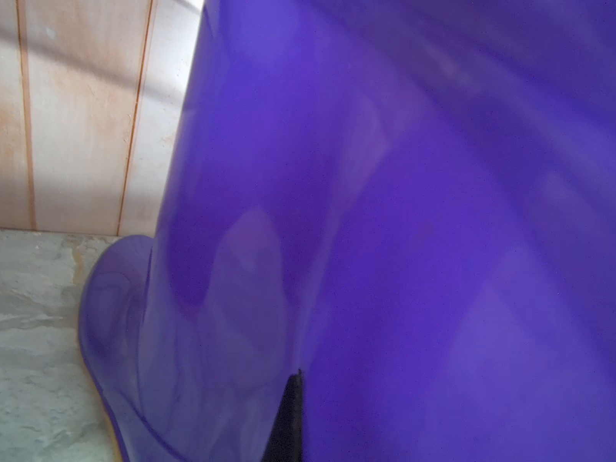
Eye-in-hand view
Compute the depth of the point at (11, 416) in camera coordinates. I need it in inches. A rough figure will do. Leave out the unit.
6

Please tell me the depth of the point at (153, 17) as seen from the camera. I need it in inches. A rough figure will do. Leave out the unit.
8

which is nearer, the point at (337, 439) or the point at (101, 32)
point at (337, 439)

please estimate depth for the point at (97, 35)
I need it in inches. A rough figure will do. Leave out the unit.
8

What's the camera depth reading for the point at (59, 59) in inches? A rough figure will do. Leave out the unit.
8

Looking at this photo, what's the depth of the point at (62, 290) in inches? A rough figure will do. Leave out the unit.
9

